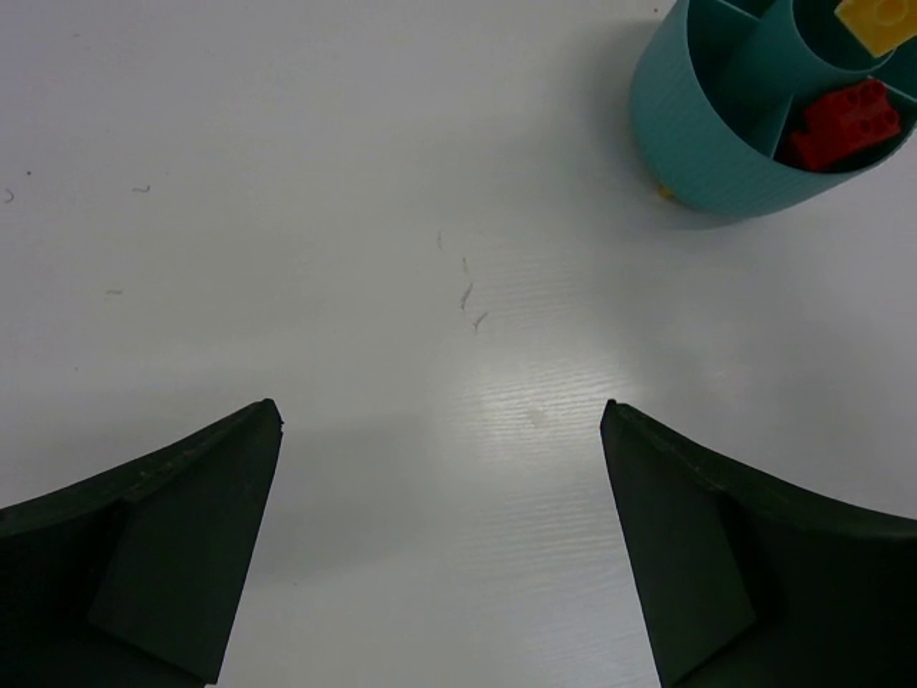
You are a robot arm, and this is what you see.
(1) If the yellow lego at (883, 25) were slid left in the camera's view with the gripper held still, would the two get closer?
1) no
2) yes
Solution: 2
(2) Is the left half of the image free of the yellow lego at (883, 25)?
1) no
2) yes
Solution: 2
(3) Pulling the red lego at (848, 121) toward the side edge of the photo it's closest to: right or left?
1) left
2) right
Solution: 2
